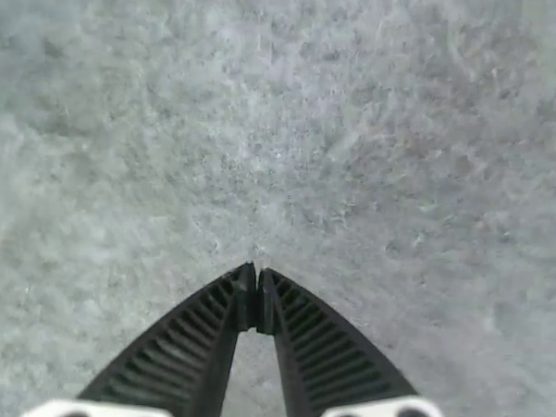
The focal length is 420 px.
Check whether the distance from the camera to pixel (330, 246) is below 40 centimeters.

Yes

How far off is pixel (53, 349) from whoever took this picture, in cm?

I'd estimate 17.9 centimeters.

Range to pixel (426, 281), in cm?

Estimated at 18.0 centimeters.

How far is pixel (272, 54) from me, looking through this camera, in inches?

6.3 inches.

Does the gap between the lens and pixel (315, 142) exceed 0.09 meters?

Yes

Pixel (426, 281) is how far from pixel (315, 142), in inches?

I get 3.0 inches.

